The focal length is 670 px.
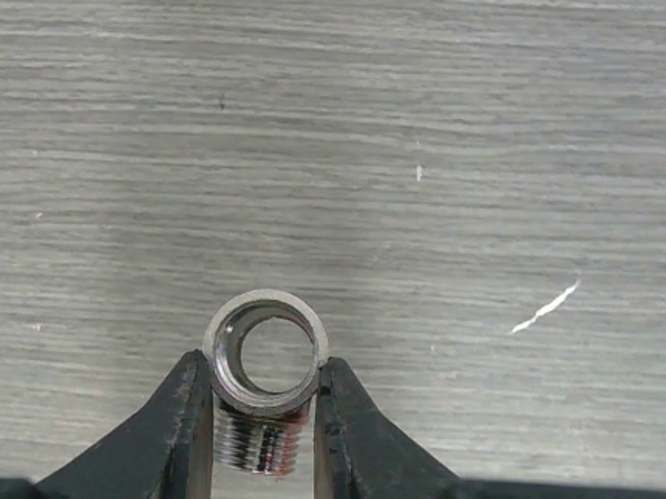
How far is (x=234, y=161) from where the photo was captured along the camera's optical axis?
8.06 inches

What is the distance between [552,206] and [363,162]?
2.29 inches

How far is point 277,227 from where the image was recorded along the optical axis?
20.5 centimetres

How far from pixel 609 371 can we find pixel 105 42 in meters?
0.18

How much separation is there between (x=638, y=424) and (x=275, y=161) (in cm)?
13.6

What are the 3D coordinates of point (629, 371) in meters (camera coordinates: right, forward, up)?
(0.089, 0.209, -0.037)

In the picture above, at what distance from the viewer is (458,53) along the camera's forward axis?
0.21m

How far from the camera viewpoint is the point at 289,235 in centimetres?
20.5

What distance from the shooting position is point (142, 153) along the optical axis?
20.3 cm

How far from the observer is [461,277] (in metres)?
0.21

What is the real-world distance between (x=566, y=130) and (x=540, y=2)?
39mm

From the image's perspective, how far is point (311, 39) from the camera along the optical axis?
207 mm

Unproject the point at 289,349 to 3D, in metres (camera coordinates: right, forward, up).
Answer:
(-0.011, 0.171, -0.026)

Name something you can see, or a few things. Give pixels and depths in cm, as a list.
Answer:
- bare table [617, 108]: 21.1 cm
- grey fitting [257, 441]: 13.2 cm

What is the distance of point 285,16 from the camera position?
20.7 cm
